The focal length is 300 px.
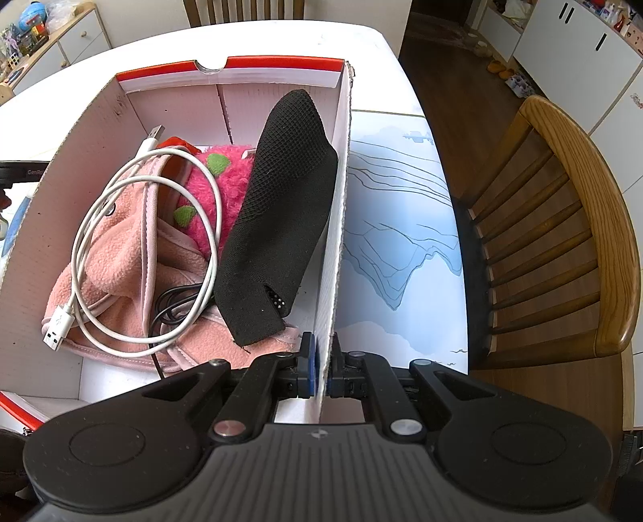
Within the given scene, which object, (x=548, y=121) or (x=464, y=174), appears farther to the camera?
(x=464, y=174)

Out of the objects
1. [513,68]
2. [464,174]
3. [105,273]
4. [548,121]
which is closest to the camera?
[105,273]

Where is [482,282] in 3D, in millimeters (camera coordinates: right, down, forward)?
(324, 40, 536)

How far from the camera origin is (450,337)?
222 mm

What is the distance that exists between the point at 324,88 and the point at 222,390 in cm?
20.2

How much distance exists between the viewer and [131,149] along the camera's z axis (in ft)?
0.76

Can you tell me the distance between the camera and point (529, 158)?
1.31 meters

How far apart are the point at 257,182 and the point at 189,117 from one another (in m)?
0.15

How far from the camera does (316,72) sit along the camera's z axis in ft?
0.59

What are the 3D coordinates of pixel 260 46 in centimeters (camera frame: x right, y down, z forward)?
(-8.9, -31.6, 34.3)

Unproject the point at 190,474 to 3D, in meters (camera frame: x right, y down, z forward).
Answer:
(-0.023, 0.038, 0.039)

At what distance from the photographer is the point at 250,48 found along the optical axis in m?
0.34

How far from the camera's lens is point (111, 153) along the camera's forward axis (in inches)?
8.21

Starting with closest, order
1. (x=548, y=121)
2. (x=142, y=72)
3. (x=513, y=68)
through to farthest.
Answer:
(x=142, y=72)
(x=548, y=121)
(x=513, y=68)

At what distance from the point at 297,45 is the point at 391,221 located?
30.7cm

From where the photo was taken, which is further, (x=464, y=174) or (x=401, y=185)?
(x=464, y=174)

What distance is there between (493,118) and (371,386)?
1.90 meters

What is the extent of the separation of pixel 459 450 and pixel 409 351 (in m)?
0.18

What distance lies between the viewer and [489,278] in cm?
54.1

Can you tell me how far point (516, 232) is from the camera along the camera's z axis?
1.04 m

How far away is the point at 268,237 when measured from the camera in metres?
0.15

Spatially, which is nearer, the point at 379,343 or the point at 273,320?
the point at 273,320

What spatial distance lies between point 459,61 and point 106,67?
2.23 metres
